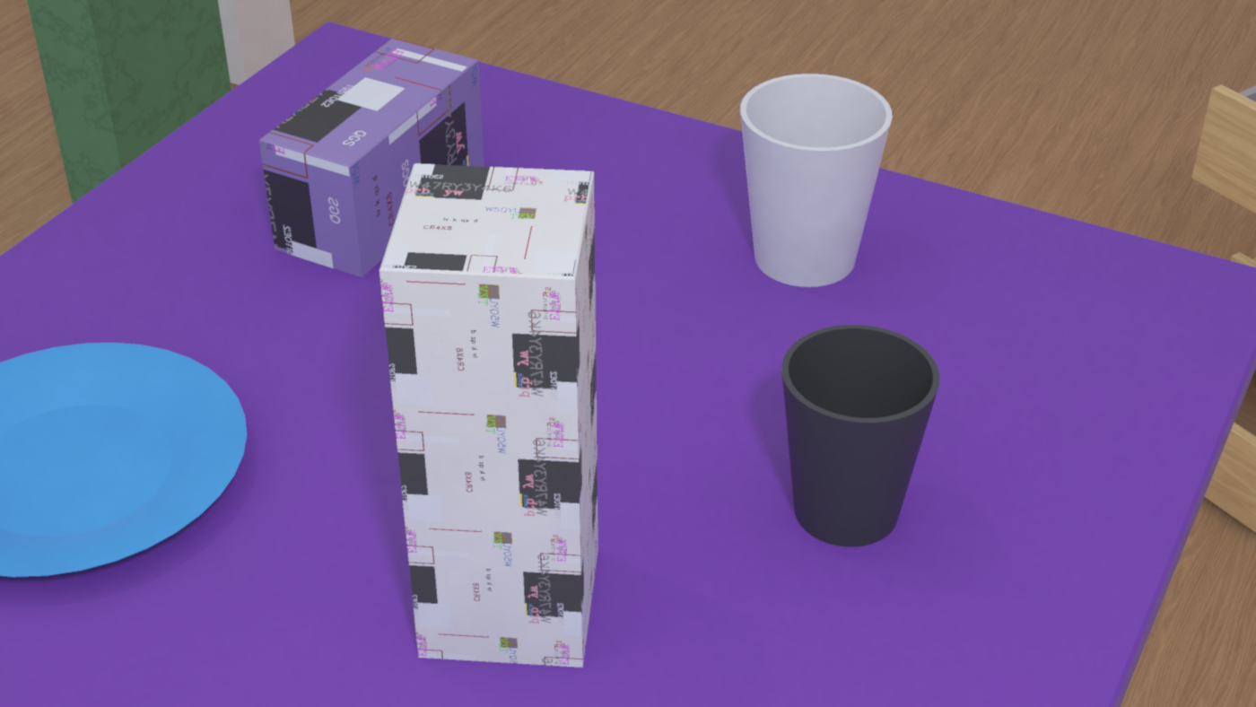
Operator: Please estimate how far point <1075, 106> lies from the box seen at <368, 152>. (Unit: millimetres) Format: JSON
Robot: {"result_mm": 1701}
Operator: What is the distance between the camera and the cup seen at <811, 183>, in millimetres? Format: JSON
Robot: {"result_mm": 943}
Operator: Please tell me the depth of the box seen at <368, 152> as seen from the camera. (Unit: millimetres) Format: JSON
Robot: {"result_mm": 967}
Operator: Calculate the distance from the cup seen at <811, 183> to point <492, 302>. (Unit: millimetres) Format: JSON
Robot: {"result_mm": 328}
